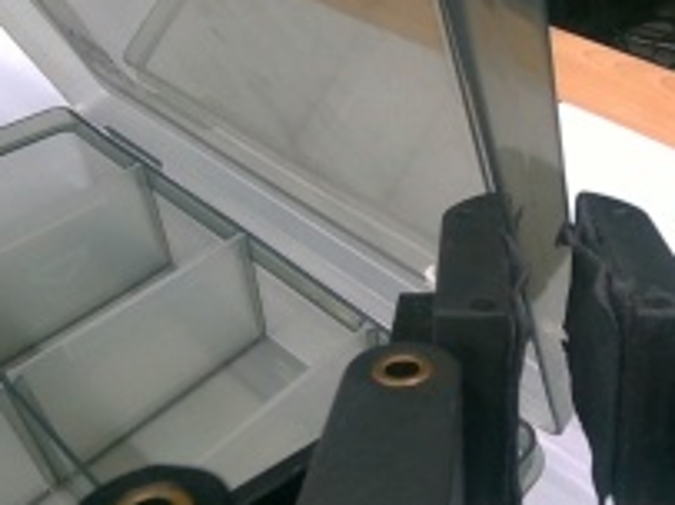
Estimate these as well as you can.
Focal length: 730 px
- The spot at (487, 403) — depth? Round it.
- 8 centimetres.
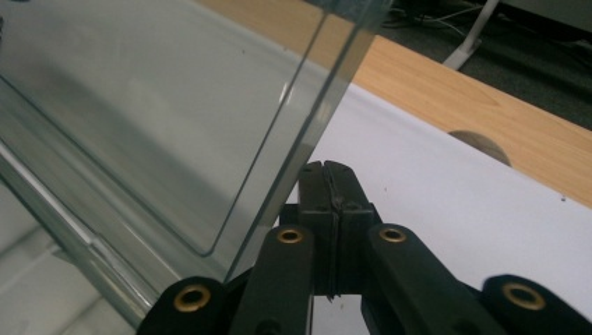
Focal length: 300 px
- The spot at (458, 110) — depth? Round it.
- 23 centimetres.
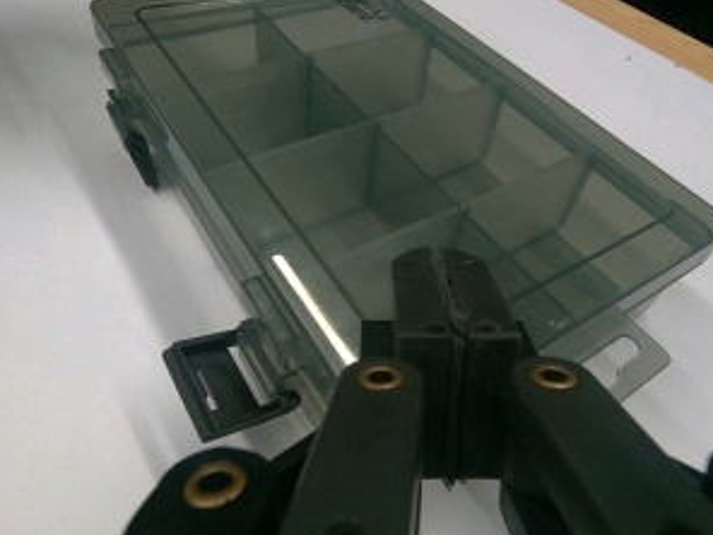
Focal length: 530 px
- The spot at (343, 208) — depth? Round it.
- 20 centimetres.
